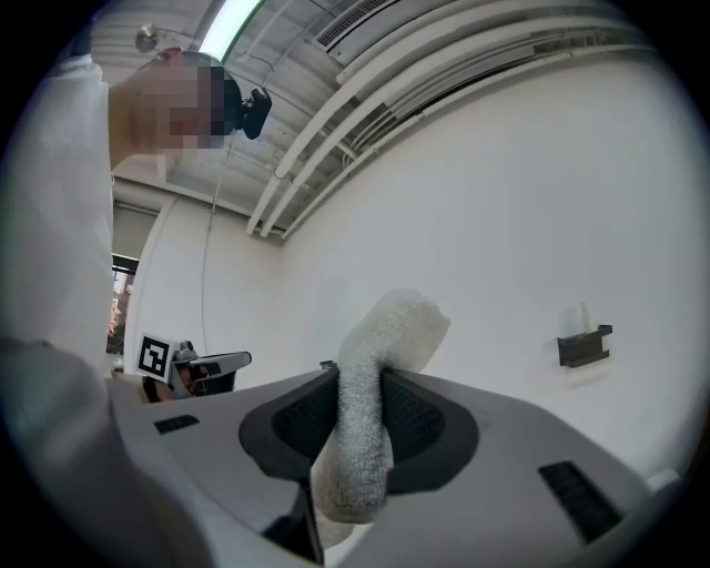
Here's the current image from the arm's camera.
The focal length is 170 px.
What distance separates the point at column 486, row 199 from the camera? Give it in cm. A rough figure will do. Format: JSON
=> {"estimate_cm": 63}
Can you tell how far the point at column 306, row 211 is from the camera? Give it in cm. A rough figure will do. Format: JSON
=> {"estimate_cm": 175}
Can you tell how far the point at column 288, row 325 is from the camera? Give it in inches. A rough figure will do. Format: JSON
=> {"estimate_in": 65}
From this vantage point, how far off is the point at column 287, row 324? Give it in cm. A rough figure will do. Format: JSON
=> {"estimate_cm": 168}
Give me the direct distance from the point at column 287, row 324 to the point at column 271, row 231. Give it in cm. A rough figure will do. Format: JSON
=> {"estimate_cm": 133}
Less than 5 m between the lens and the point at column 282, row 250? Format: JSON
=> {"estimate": true}
